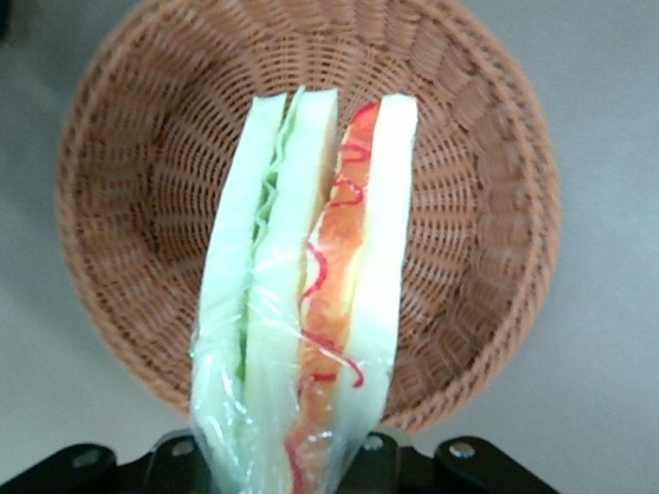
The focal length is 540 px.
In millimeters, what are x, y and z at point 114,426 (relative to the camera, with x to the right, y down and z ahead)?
(-165, 138, 429)

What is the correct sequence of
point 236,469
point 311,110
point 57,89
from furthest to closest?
point 57,89 > point 311,110 > point 236,469

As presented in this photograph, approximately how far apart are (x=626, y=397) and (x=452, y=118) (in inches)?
8.79

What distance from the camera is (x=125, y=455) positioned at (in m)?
0.433

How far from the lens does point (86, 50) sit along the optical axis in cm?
36.3

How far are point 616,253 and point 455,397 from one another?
14.1 cm

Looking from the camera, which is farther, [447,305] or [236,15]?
[447,305]

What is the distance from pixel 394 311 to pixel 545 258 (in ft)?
0.627

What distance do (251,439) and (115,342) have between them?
0.262 m

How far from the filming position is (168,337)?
363 millimetres

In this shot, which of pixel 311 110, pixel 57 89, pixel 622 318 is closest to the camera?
pixel 311 110

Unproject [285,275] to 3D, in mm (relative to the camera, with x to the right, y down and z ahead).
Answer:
(-10, 7, 127)

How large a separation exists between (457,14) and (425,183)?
0.326 feet

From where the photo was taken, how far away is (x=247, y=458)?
0.365 ft

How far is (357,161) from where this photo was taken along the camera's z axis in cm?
14.4

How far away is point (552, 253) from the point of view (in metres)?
0.285

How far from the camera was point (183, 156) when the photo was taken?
1.159 ft

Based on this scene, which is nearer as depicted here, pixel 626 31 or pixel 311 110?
pixel 311 110

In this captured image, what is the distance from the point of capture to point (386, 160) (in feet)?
0.474

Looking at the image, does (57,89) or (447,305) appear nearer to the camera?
(447,305)

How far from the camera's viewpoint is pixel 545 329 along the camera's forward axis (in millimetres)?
356

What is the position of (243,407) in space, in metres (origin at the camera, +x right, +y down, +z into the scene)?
(-0.018, 0.034, 0.116)

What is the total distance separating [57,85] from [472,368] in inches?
12.94
